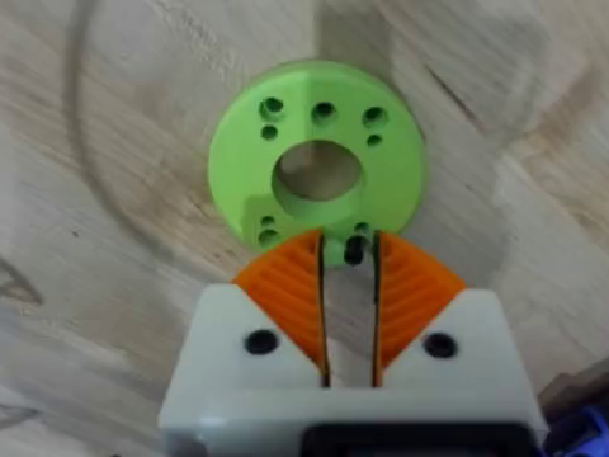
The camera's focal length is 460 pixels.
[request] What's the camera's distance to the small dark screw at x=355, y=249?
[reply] Estimated at 20.2 cm.
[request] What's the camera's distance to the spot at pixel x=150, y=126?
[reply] Estimated at 19.8 cm.
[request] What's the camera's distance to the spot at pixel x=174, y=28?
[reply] Estimated at 17.6 cm.
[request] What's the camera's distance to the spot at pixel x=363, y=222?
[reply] Estimated at 20.2 cm.
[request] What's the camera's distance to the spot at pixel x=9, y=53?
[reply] Estimated at 18.5 cm.
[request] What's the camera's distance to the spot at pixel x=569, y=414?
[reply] Estimated at 27.2 cm.
